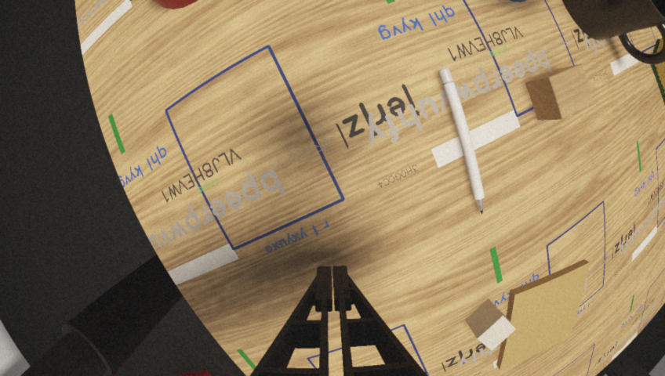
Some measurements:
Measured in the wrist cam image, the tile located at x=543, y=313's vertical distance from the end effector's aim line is 0.07 m down.
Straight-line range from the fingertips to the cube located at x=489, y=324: 0.13 m.
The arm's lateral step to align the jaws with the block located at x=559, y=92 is 0.15 m right.
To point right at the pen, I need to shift 0.08 m right and 0.08 m up.
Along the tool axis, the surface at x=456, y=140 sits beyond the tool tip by 0.03 m.
